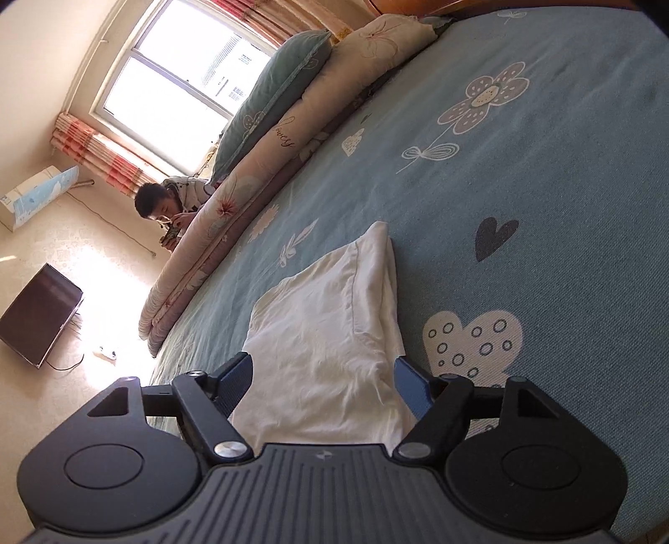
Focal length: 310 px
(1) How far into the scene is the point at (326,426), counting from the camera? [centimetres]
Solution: 21.8 cm
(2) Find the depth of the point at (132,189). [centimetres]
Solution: 238.9 cm
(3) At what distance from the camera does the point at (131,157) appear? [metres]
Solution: 2.254 m
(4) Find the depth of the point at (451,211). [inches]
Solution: 10.1 in
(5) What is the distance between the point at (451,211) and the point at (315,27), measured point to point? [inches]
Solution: 89.6 in
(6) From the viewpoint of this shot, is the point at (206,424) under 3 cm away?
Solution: nope
